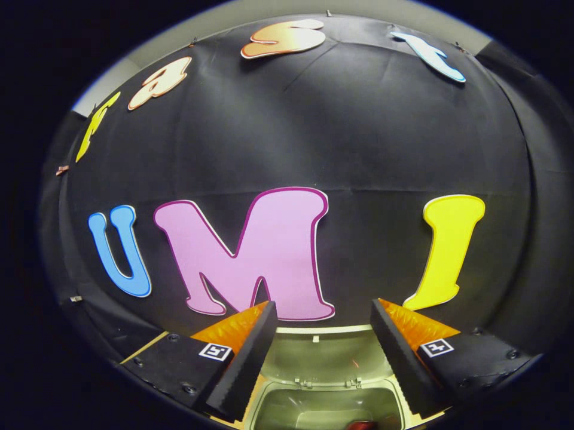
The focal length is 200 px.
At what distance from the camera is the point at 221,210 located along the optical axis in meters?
0.320

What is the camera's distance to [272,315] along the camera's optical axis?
0.432 ft

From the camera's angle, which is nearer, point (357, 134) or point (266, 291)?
point (357, 134)

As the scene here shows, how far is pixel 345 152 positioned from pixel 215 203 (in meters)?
0.236

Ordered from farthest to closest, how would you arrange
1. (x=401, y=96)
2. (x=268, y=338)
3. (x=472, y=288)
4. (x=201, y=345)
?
(x=472, y=288)
(x=401, y=96)
(x=268, y=338)
(x=201, y=345)

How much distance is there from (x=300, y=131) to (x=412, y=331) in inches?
12.44

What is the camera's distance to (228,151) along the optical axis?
305 mm

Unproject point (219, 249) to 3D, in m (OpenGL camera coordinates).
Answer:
(-0.125, -0.070, -0.331)

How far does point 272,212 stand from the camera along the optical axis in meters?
0.306

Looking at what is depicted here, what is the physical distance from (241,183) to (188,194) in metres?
0.114

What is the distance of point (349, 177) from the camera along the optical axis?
0.926 feet

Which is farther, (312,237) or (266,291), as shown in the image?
(266,291)

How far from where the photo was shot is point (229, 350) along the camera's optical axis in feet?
0.222

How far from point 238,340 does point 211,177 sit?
295 mm

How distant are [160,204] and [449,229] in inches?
22.32

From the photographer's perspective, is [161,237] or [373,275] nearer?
[373,275]

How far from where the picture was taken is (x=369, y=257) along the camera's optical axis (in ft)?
0.974

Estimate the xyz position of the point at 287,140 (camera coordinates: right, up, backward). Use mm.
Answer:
(-3, 135, -289)

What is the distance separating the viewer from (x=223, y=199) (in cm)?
31.7

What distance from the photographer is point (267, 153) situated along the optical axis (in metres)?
0.297

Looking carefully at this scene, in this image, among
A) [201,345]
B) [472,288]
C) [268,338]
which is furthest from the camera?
[472,288]

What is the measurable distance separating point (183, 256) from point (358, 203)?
353mm

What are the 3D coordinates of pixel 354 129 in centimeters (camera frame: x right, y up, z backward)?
(10.3, 15.8, -26.9)
